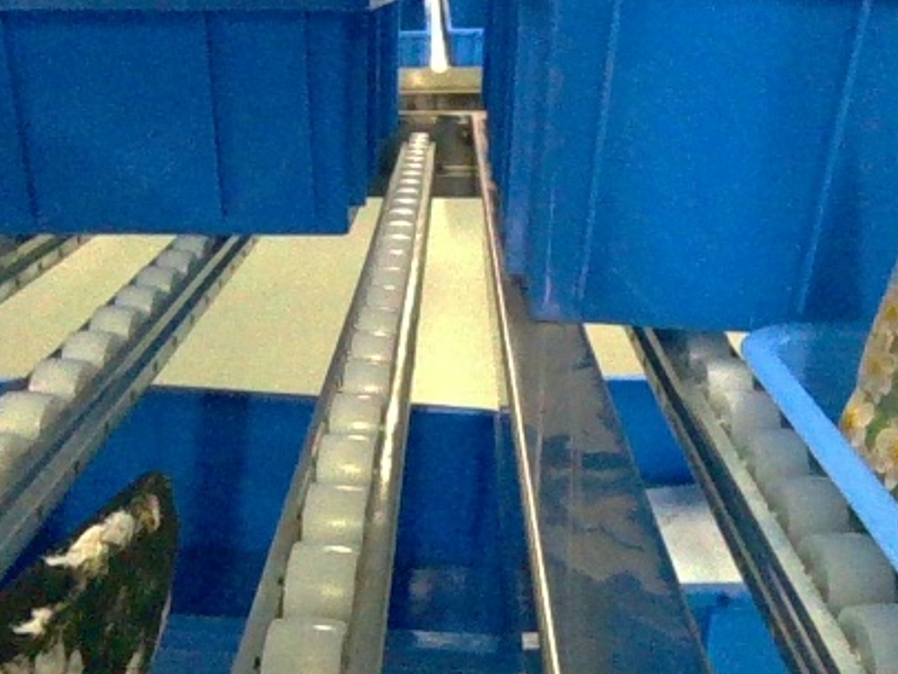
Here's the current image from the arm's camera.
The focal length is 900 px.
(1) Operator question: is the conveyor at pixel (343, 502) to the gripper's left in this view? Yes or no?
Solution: yes
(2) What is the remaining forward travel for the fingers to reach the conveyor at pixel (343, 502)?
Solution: Looks like 16.7 cm.
